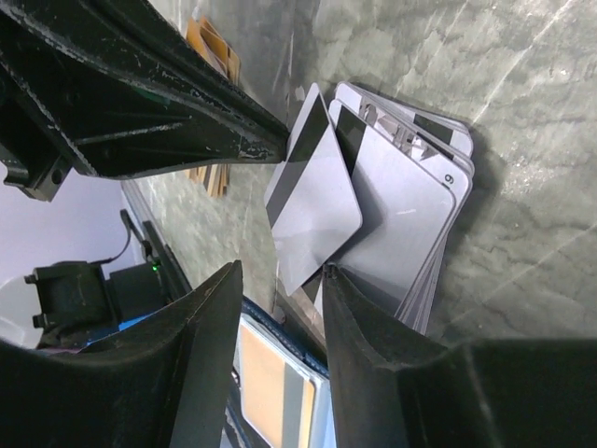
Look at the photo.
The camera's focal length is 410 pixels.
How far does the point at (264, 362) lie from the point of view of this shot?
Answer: 0.21 metres
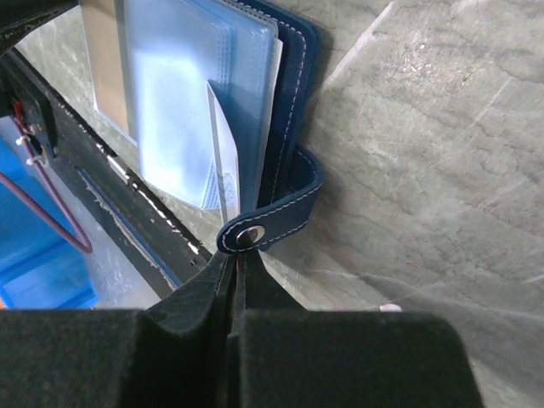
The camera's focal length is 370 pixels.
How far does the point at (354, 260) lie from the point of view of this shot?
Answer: 0.14 metres
